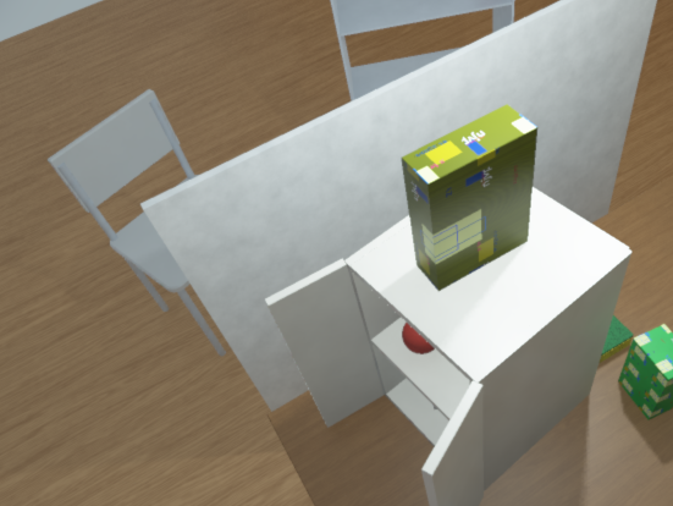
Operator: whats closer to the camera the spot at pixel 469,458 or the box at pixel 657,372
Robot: spot at pixel 469,458
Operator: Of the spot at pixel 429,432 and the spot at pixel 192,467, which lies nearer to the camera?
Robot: spot at pixel 429,432
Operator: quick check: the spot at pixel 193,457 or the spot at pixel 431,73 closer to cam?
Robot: spot at pixel 431,73
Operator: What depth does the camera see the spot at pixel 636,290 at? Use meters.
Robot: 1.25
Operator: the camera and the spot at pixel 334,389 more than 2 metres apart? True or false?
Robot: false
